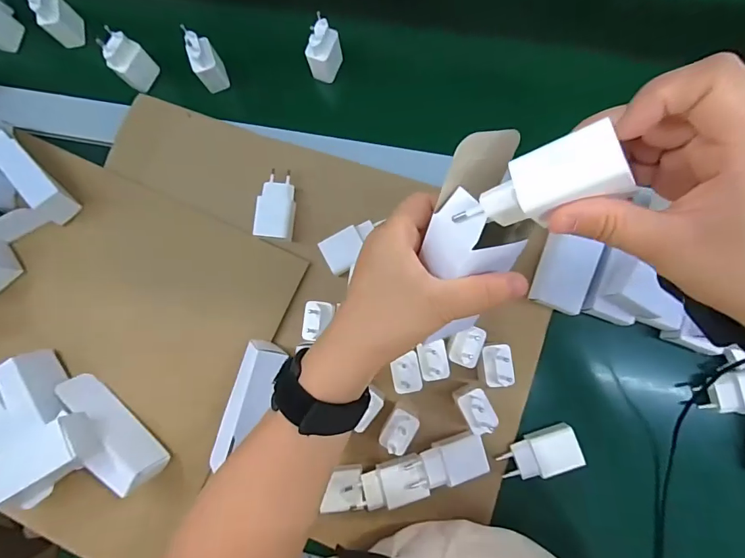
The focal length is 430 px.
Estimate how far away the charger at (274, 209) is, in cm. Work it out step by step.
Endpoints: (272, 170), (263, 237)
Actual size ≈ 7.6 cm
Apparent size = √((272 − 263)² + (237 − 170)²) = 68 px
Distance = focal length × actual size / apparent size = 430 × 7.6 / 68 = 48.1 cm
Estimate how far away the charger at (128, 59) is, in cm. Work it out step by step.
Endpoints: (97, 38), (152, 85)
Actual size ≈ 8.5 cm
Apparent size = √((152 − 97)² + (85 − 38)²) = 72 px
Distance = focal length × actual size / apparent size = 430 × 8.5 / 72 = 50.8 cm
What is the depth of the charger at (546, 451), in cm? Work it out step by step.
Endpoints: (502, 476), (581, 449)
Actual size ≈ 8.4 cm
Apparent size = √((581 − 502)² + (476 − 449)²) = 83 px
Distance = focal length × actual size / apparent size = 430 × 8.4 / 83 = 43.5 cm
